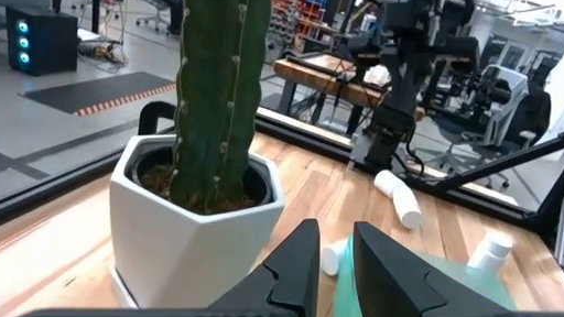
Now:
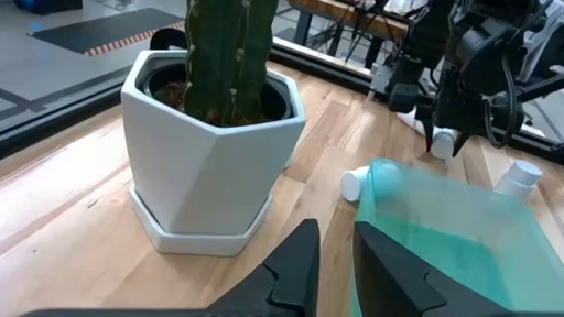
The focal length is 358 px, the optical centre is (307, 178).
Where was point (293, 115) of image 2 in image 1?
[273, 199]
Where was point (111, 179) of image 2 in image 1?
[92, 255]
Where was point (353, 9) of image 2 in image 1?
[334, 79]
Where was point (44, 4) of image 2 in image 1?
[38, 67]
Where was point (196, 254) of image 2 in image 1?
out of view
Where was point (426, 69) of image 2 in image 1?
[401, 142]
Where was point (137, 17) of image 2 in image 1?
[128, 80]
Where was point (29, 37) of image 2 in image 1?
[20, 97]
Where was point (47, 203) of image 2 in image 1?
[23, 281]
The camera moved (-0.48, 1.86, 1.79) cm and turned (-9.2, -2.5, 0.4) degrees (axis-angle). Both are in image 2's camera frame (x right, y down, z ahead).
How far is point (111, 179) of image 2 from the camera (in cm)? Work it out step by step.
Same point in image 1: (92, 255)
Lens distortion: small
Without the rotation = (92, 255) rotated by (9.2, 2.5, -0.4) degrees = (117, 197)
Disparity in y = 197 - 179 = 18 px
Pixels from centre = 197 - 178 = 19 px
Depth = (focal length * move down - pixels from centre * move ahead) / disparity = (358 * 1.86 - 19 * 1.79) / 18 = (665.88 - 34.01) / 18 = 631.87 / 18 = 35.1 cm
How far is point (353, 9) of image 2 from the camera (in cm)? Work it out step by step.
Same point in image 1: (334, 79)
Lens distortion: small
Without the rotation = (334, 79) rotated by (9.2, 2.5, -0.4) degrees = (351, 13)
Disparity in y = 13 - 9 = 4 px, too small to triangulate
Depth: about 169.9 cm
